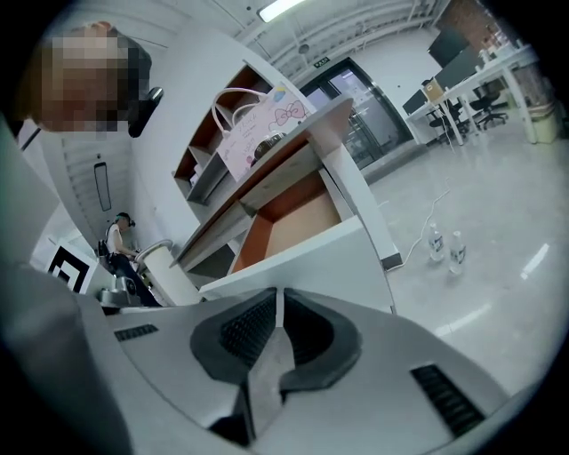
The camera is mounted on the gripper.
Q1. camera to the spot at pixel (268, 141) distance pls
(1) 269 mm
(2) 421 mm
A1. 1

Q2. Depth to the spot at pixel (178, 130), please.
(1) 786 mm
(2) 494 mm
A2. 1

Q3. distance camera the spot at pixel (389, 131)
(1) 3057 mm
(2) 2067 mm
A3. 2

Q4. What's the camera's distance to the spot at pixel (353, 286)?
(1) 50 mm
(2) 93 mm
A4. 2

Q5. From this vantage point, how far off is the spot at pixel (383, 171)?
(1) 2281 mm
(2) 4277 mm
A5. 1

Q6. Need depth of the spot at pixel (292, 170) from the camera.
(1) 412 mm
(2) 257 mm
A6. 2

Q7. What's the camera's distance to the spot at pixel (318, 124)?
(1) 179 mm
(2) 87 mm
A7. 1

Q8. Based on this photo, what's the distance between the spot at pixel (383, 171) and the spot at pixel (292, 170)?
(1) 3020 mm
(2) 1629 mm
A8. 1

